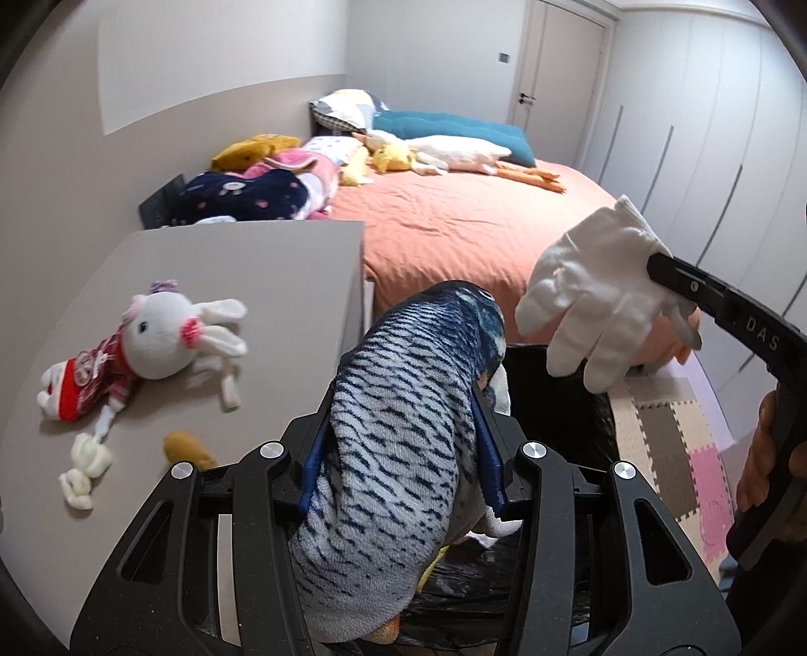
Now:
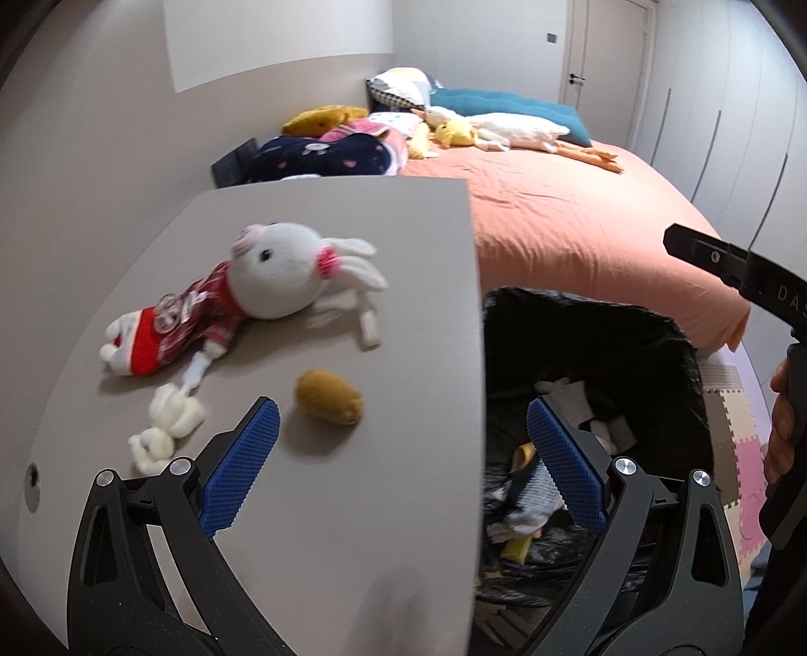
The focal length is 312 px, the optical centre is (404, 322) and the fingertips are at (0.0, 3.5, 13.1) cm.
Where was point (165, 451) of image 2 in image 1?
[83, 488]
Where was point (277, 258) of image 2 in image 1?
[151, 329]
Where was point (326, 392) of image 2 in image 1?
[182, 452]
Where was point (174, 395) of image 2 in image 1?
[87, 442]
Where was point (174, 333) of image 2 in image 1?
[88, 387]
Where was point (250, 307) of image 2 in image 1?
[138, 369]
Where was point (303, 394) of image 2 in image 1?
[167, 452]
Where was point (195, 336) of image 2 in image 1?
[102, 391]
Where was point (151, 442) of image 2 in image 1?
[73, 480]
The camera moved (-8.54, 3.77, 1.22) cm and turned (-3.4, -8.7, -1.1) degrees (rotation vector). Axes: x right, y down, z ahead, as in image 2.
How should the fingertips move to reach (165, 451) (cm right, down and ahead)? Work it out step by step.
In image 1: (83, 488)
Lens distortion: too large to triangulate
Depth ~ 15.9 cm
Right of the camera ~ -17.1 cm
Down from the camera ~ 9.2 cm
From the fingertips = (right, down, depth) - fingertips = (-17.1, 9.2, 15.9) - (0.0, 3.5, 13.1) = (-17.1, 5.7, 2.8) cm
Between the fingers? no
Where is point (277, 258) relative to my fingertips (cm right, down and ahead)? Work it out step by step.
In image 1: (151, 329)
Lens distortion: too large to triangulate
Depth ~ 21.4 cm
Right of the camera ~ -9.4 cm
Down from the camera ~ -4.8 cm
From the fingertips = (right, down, depth) - fingertips = (-9.4, -4.8, 21.4) - (0.0, 3.5, 13.1) = (-9.4, -8.3, 8.3) cm
Between the fingers? no
